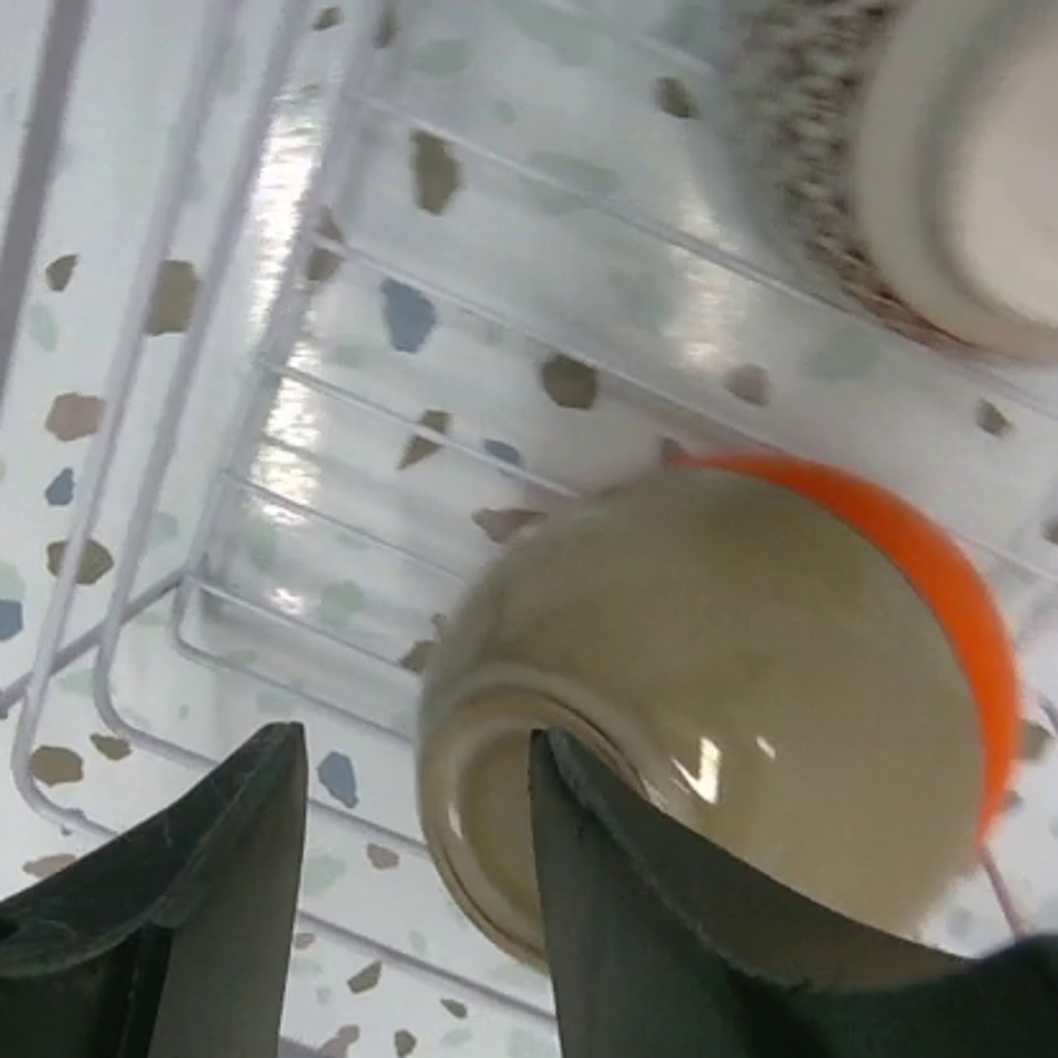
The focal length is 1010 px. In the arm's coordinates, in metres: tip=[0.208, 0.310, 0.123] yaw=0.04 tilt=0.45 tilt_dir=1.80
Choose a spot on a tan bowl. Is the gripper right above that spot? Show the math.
Tan bowl: pixel (694, 620)
Going straight down, the gripper lands at: (461, 497)
Offset right in the picture ≈ 0.045 m
Offset up in the picture ≈ 0.008 m (as if seen from straight overhead; perspective puts the point's pixel below the landing spot)
Picture right, in the arm's axes = (cos(yaw), sin(yaw)) = (cos(0.04), sin(0.04)) = (0.999, 0.040)
Picture up, in the arm's axes = (-sin(yaw), cos(yaw)) = (-0.040, 0.999)
Move = offset right × picture right + offset up × picture up = 0.045 × (0.999, 0.040) + 0.008 × (-0.040, 0.999) = (0.045, 0.010) m
Target = tip + move = (0.208, 0.310) + (0.045, 0.010) = (0.253, 0.320) m
Distance to move = √(0.045² + 0.010²) = 0.046 m
Lined up (within 0.02 m)? 0.046 ≥ 0.02, so no
